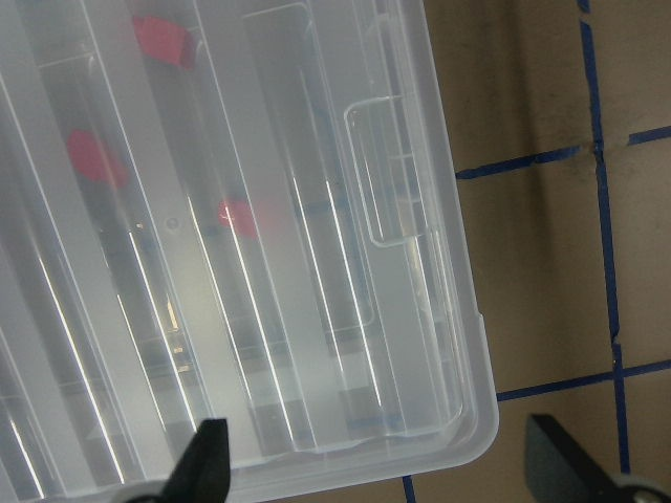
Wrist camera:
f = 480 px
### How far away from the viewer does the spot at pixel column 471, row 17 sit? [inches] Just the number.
16.8

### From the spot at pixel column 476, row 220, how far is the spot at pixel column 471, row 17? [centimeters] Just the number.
18.3

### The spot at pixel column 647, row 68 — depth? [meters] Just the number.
0.436

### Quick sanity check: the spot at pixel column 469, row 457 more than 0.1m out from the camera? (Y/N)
Y

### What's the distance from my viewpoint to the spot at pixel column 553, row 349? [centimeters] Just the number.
49.7

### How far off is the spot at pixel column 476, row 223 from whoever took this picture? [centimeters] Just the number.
46.9

